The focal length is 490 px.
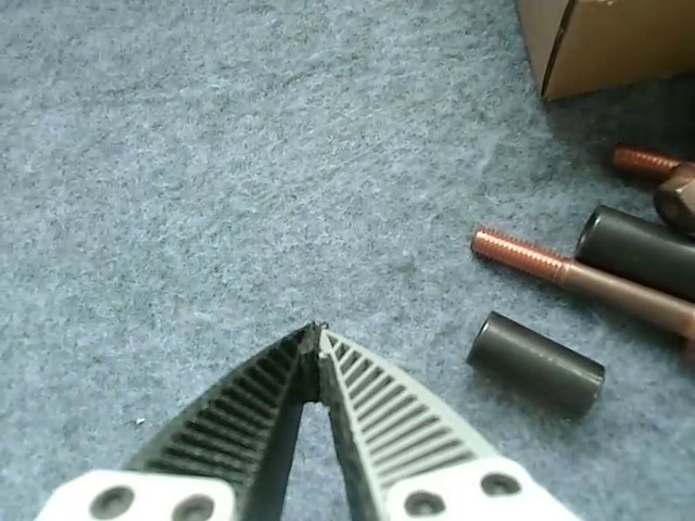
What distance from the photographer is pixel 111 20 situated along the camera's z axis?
0.224 metres

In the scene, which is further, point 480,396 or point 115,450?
point 115,450

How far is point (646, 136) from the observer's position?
0.160 m

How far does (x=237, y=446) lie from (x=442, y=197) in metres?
0.113

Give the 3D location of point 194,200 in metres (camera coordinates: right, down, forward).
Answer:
(-0.059, -0.023, 0.192)

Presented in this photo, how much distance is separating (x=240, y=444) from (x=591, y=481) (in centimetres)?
10.9

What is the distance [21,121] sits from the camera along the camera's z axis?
22.2 centimetres

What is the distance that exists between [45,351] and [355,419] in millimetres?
153

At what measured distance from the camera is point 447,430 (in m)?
0.090

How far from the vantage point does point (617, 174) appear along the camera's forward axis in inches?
6.28

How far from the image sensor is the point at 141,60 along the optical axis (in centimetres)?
21.4

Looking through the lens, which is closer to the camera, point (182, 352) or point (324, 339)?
point (324, 339)

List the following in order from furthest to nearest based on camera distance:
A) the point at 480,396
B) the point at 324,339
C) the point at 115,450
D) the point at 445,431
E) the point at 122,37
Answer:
the point at 122,37 → the point at 115,450 → the point at 480,396 → the point at 324,339 → the point at 445,431

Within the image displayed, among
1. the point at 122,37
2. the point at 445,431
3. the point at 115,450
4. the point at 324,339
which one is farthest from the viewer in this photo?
the point at 122,37

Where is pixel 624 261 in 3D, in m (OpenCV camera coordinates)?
(0.080, 0.000, 0.142)

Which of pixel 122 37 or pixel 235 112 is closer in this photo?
pixel 235 112

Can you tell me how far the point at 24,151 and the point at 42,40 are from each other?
57 millimetres

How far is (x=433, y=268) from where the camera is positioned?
0.165 meters

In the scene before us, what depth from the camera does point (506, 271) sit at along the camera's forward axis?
0.160 meters

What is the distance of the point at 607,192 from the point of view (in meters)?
0.159

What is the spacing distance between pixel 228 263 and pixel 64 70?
0.421ft

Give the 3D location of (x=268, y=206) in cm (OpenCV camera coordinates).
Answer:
(-2.9, -2.0, 18.4)

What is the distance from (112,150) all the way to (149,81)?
3.3 cm
